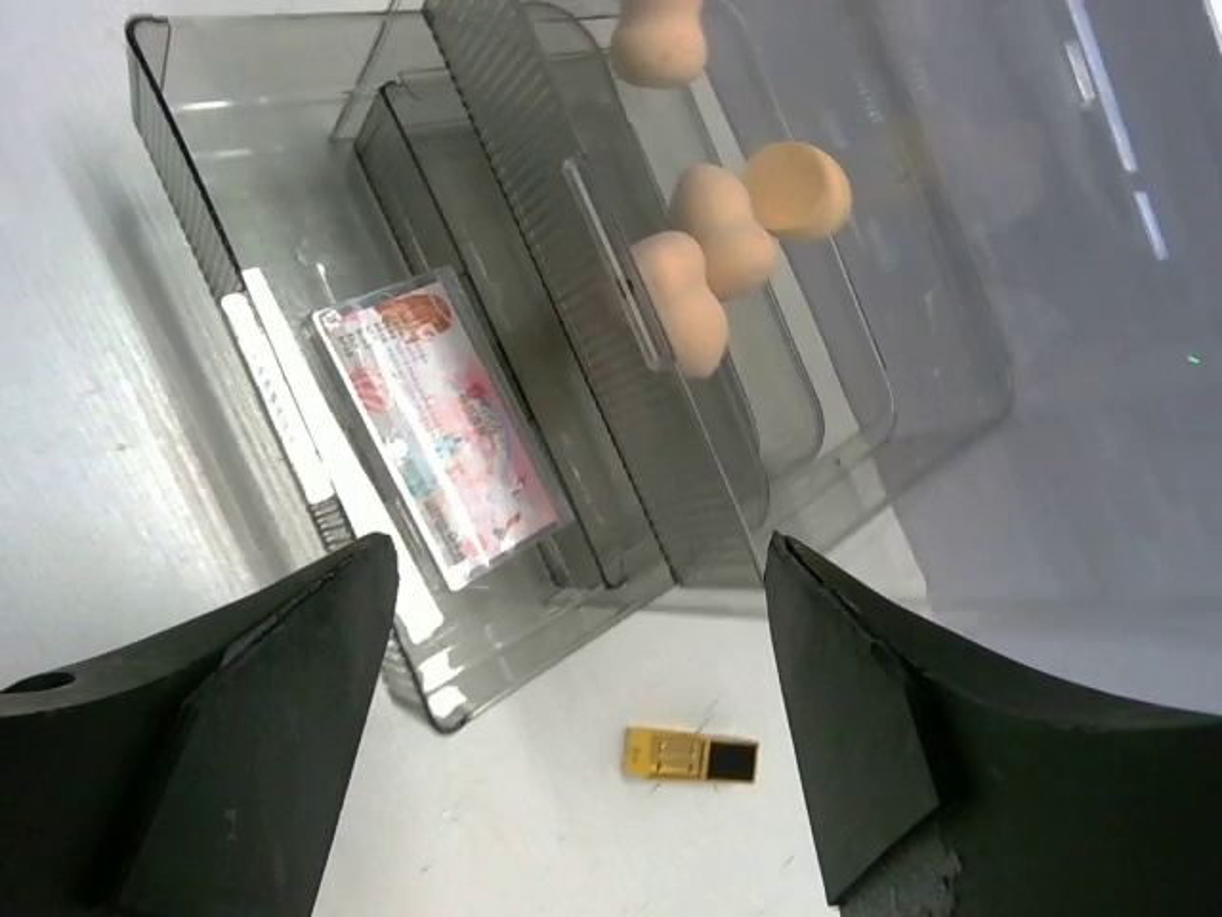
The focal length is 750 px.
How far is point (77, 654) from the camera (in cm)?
27.5
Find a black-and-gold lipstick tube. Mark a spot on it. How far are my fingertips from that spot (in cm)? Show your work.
Where the fingertips would meet: at (579, 553), depth ≈ 14.9 cm
Black-and-gold lipstick tube: at (690, 755), depth ≈ 39.1 cm
Ahead = object depth − fingertip depth = 39.1 − 14.9 = 24.2 cm
Right of the fingertips ≈ 4.8 cm
Down from the fingertips ≈ 13.3 cm
Distance = √(ahead² + right² + down²) = √(24.2² + 4.8² + 13.3²) = 28.0 cm
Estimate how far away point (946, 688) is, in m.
0.076
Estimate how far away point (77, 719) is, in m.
0.061
